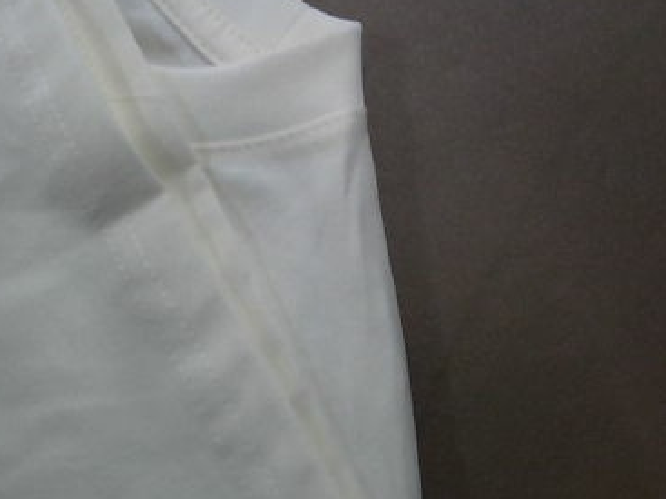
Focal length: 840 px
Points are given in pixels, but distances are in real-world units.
Between the point at (538, 469) and the point at (496, 82), the distance is 3.6 in.
Between the point at (380, 178) and the point at (343, 309), the distance is 1.3 in.
Between the point at (479, 62) and the point at (325, 120), the distance is 1.6 in.
The point at (538, 469) lies at roughly 7.6 in from the camera.
From the viewpoint of this photo, the point at (93, 249) is 8.0 in away.
The camera depth at the point at (479, 62) is 8.3 in.
The z-distance from the camera to the point at (343, 309) is 7.9 in.
The z-distance from the camera to the point at (380, 178) is 8.1 in.
